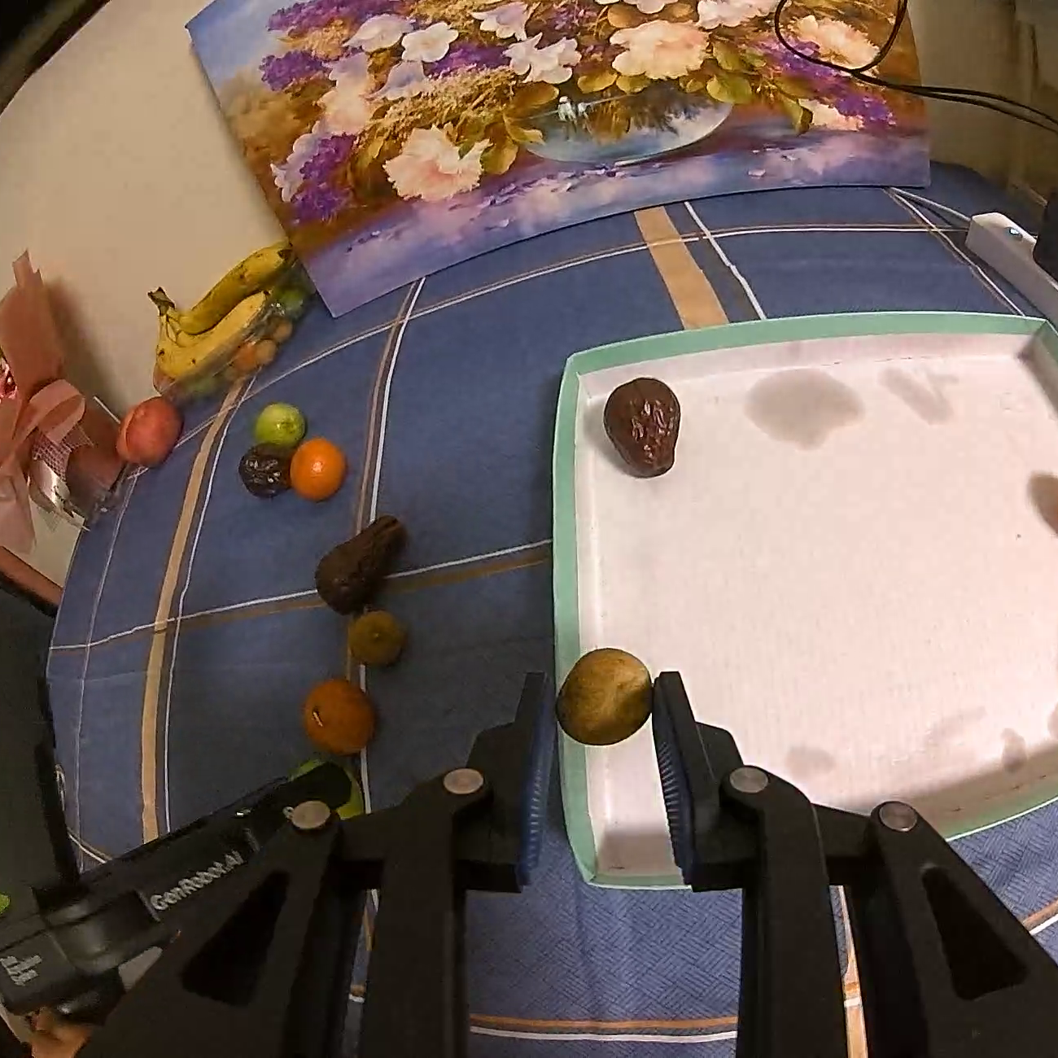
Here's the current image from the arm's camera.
Suppose the lens is sharp at the distance of the brownish round fruit at (605, 697). Is the dark avocado blurry from being behind the focus or in front of the focus?
A: in front of the focus
B: behind the focus
-> B
If the gripper always grabs whichever remaining object is closest to the camera, would it grab the brownish round fruit at (605, 697) later than the dark avocado?
A: no
B: yes
-> A
Which way should a virtual pan shift the view, right or left, so that the white tray at (763, 330) drifts toward the edge?
A: left
B: right
-> A
Which of the brownish round fruit at (605, 697) or the dark avocado sits with a smaller gap to the image's upper border?
A: the dark avocado
B: the brownish round fruit
-> A
